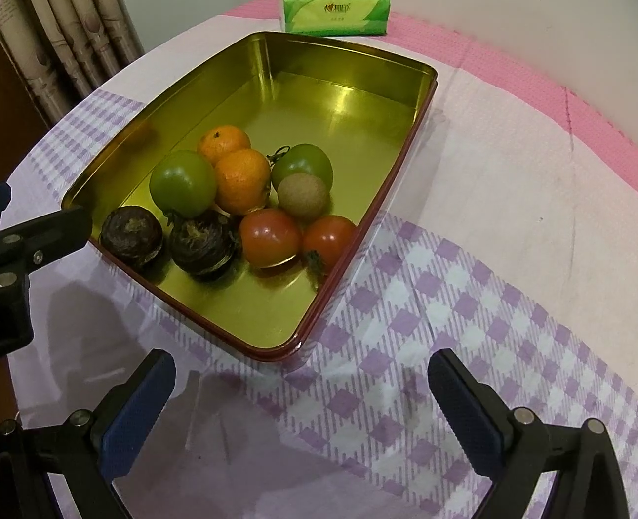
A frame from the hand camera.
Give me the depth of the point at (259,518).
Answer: About 108 mm
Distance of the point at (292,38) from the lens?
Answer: About 219 mm
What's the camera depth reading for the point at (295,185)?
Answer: About 146 mm
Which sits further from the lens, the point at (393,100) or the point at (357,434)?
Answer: The point at (393,100)
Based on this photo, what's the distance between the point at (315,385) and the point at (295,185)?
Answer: About 99 mm
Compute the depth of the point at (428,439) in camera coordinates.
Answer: About 125 mm
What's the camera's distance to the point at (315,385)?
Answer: About 140 mm
